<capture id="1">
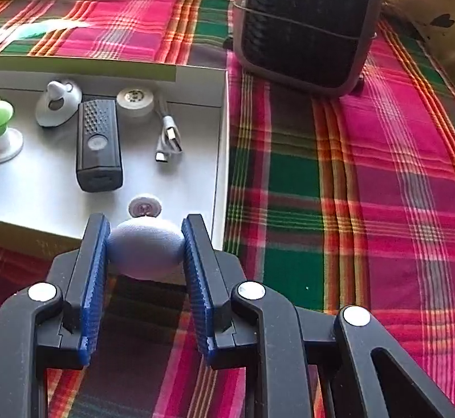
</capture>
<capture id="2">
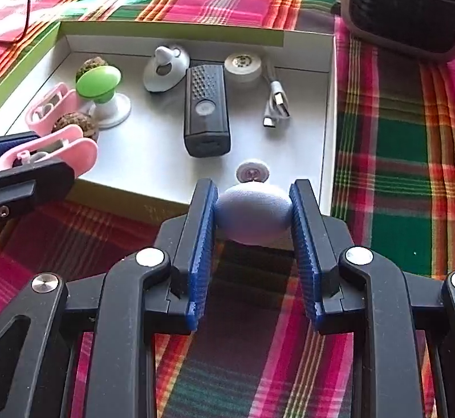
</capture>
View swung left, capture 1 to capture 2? Yes.
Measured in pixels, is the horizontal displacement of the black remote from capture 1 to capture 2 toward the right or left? Right.
